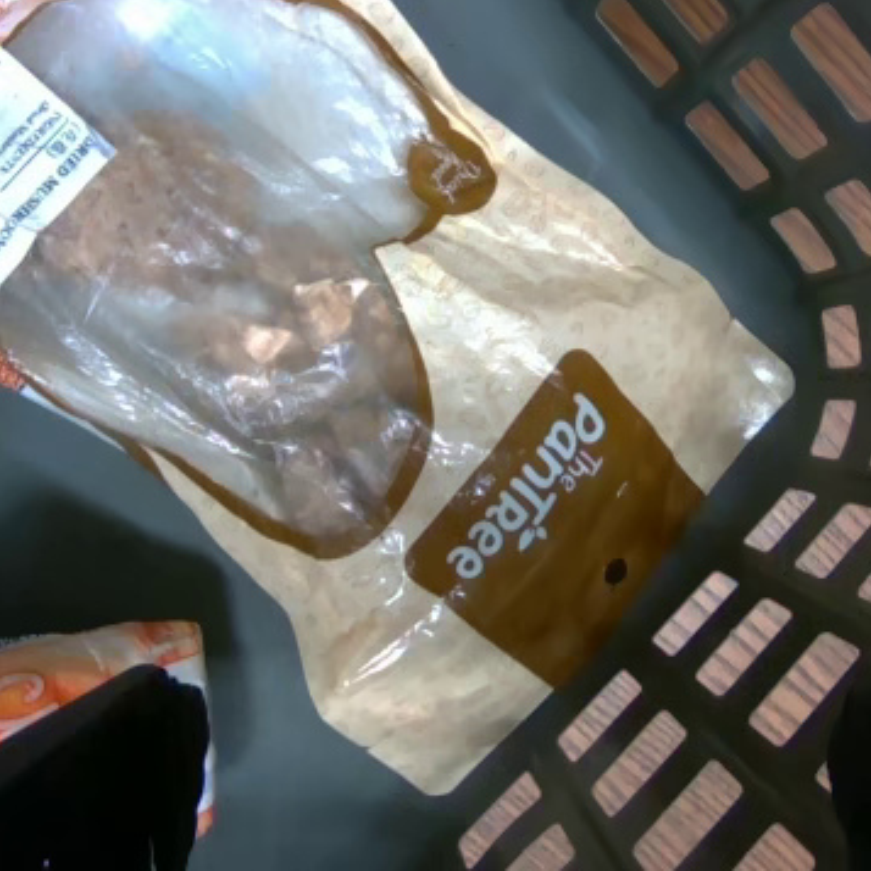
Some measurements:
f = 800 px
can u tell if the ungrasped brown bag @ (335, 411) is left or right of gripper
left
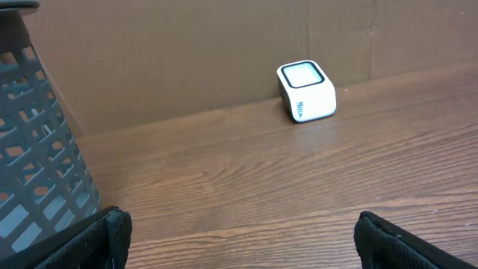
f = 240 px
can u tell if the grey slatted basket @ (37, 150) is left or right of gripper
left
